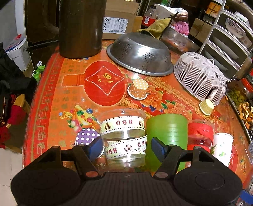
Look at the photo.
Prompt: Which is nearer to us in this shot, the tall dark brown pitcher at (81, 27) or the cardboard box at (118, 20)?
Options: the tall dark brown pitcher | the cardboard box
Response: the tall dark brown pitcher

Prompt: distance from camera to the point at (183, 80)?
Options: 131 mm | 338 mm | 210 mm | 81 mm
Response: 338 mm

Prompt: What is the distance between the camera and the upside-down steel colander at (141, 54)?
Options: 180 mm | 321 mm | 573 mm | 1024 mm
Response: 321 mm

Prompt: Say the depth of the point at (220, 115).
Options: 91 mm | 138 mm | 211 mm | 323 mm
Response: 323 mm

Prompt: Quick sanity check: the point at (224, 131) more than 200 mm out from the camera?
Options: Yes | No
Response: Yes

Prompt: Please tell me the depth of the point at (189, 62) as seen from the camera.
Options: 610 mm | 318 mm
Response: 318 mm

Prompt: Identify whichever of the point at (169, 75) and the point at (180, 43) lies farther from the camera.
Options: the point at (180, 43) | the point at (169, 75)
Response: the point at (180, 43)

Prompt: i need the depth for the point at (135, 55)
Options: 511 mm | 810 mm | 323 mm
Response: 323 mm

